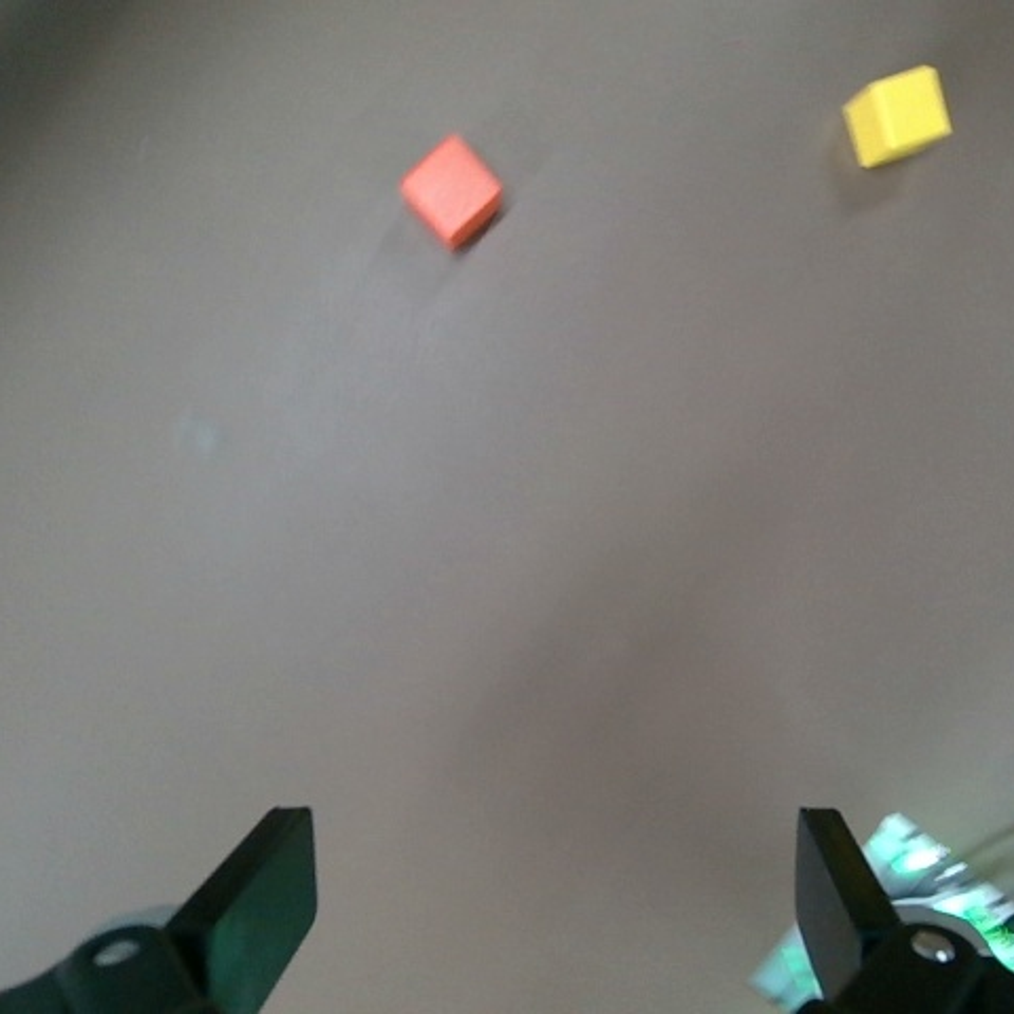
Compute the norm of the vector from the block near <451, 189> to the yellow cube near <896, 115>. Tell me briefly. About 32.7 cm apart.
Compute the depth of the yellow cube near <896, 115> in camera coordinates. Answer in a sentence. The camera is 59.2 cm from the yellow cube near <896, 115>.
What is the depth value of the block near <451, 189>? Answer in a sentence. Its depth is about 54.5 cm.
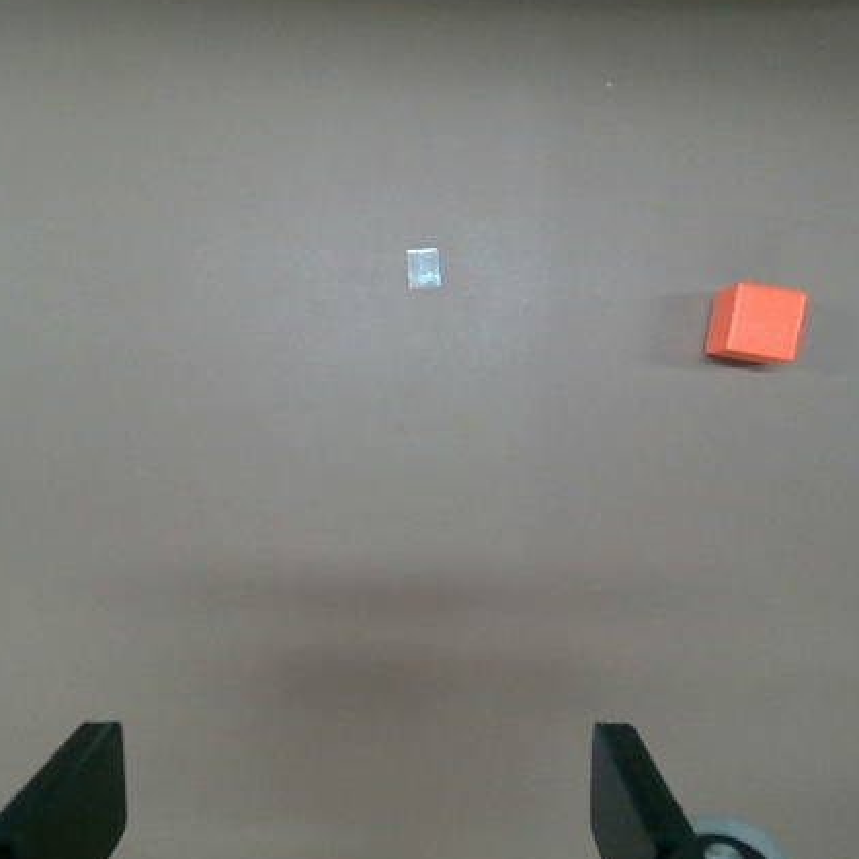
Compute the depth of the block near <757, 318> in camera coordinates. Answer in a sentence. The camera is 55.4 cm from the block near <757, 318>.
